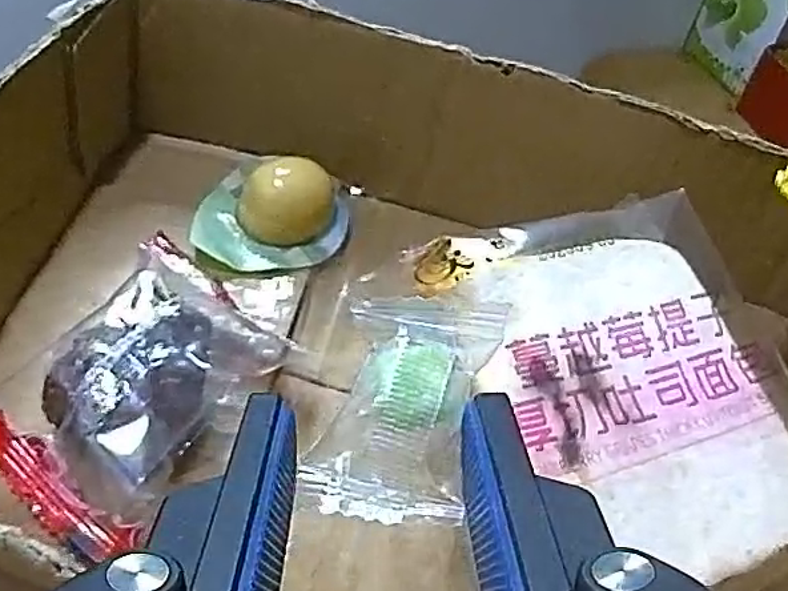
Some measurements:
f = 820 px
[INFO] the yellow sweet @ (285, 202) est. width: 2.8 centimeters
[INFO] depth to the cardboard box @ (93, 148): 25.0 centimeters
